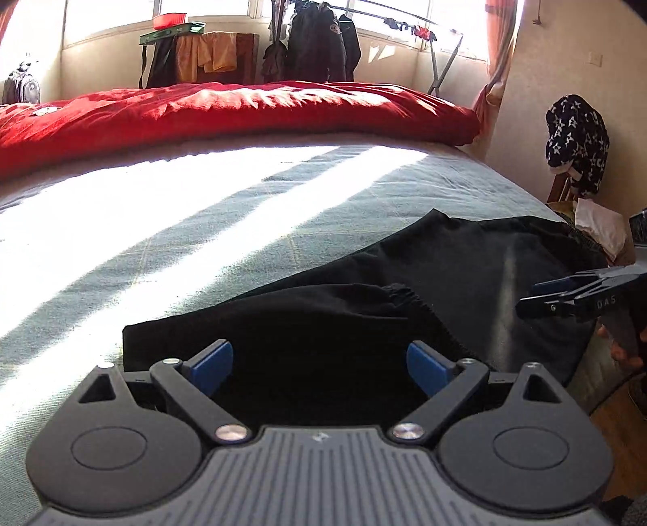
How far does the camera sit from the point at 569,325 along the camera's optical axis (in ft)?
0.858

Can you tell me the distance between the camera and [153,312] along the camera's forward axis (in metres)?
0.223

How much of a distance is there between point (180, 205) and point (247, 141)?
0.322m

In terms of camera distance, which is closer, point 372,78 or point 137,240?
point 137,240

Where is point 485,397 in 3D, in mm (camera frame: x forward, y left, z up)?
(81, -54, -40)

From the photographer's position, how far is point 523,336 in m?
0.244

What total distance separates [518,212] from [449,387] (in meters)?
0.614

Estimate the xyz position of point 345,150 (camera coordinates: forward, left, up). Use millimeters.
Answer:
(629, -55, 272)

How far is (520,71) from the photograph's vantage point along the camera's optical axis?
1.267m

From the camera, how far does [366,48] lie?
6.859 ft

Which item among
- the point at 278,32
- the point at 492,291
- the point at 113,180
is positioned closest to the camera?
the point at 492,291

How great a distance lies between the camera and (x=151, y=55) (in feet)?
4.116

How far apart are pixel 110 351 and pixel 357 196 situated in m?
0.376

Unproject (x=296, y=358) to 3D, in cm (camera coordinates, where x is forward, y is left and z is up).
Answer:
(18.7, 1.5, -5.4)

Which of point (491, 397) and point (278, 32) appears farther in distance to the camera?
point (278, 32)

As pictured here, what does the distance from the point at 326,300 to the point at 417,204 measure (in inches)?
12.04

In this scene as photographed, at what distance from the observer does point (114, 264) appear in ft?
0.854

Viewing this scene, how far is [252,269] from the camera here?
0.922 feet

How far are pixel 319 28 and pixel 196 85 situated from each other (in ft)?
2.959

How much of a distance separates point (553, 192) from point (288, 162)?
50.47 inches

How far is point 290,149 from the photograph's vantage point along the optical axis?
0.595 m

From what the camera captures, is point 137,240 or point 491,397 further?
point 137,240

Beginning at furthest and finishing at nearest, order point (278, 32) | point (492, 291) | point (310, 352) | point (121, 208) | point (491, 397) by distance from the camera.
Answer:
point (278, 32), point (121, 208), point (492, 291), point (310, 352), point (491, 397)
